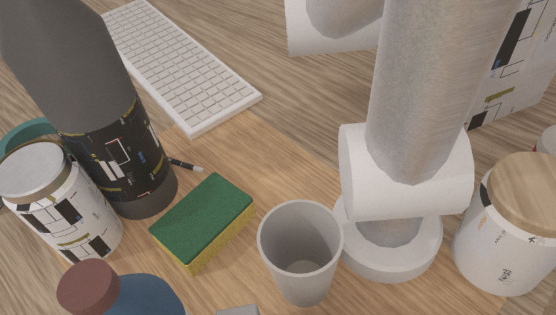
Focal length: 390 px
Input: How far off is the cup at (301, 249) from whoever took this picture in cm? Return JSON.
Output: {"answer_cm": 41.8}
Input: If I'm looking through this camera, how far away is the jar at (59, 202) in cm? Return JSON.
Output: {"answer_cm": 37.1}
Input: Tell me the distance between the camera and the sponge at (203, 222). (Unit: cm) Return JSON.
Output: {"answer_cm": 43.8}
